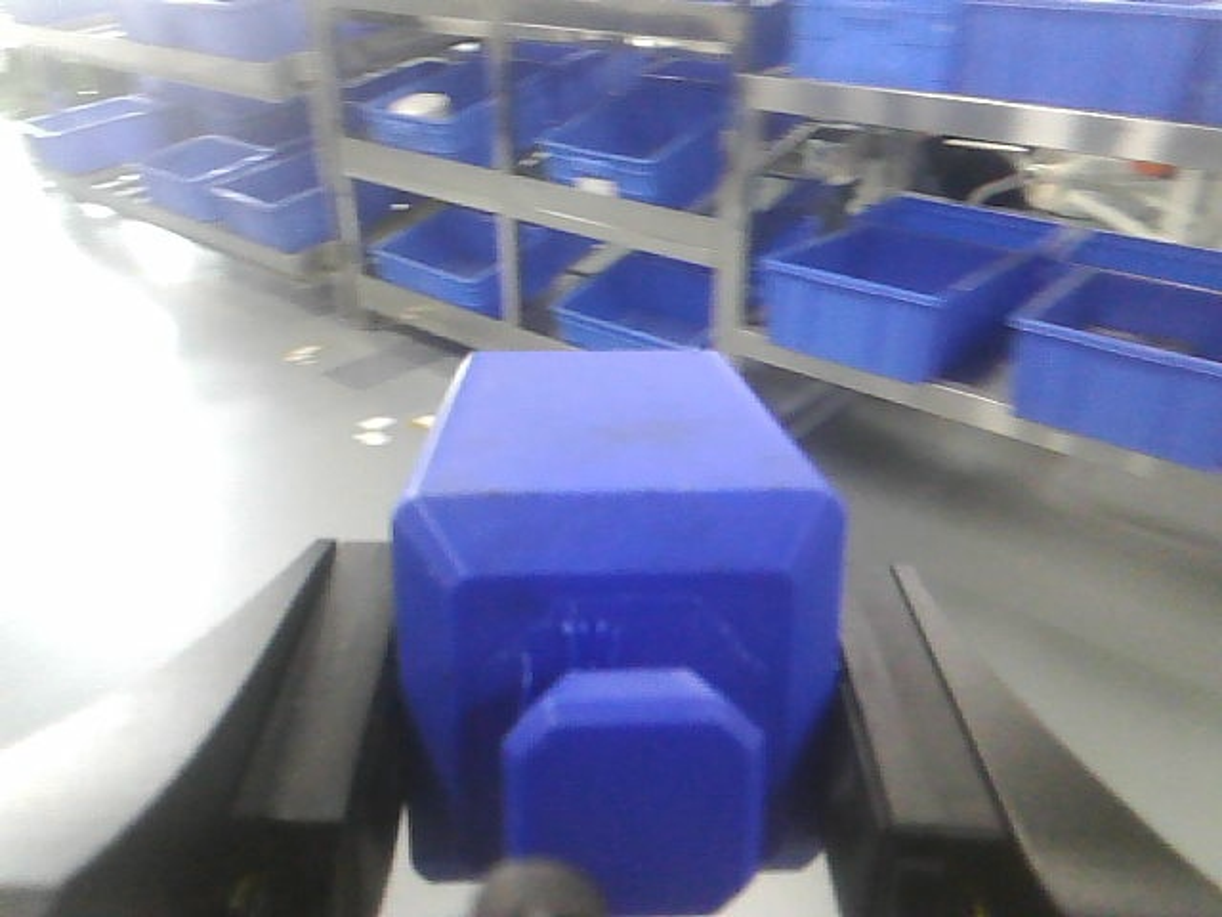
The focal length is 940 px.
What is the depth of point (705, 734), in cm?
7.7
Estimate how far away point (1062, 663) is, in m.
1.616
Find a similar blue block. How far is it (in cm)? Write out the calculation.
Location: (613, 520)
Edges: (398, 632), (837, 632)
Apparent size = 837 - 398 = 439 px
True size ~ 4.2 cm
Distance from the camera = focal length * true size / apparent size = 940 * 4.2 / 439 = 9.0 cm
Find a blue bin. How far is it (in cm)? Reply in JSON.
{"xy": [1117, 354], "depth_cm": 145.2}
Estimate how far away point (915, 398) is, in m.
1.718
